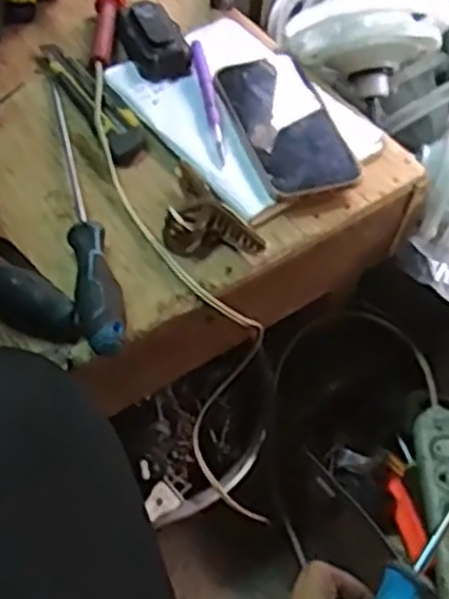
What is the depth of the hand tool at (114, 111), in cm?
72.2
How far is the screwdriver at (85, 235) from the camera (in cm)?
64.1
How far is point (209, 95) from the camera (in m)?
0.69
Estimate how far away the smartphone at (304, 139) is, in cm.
68.8
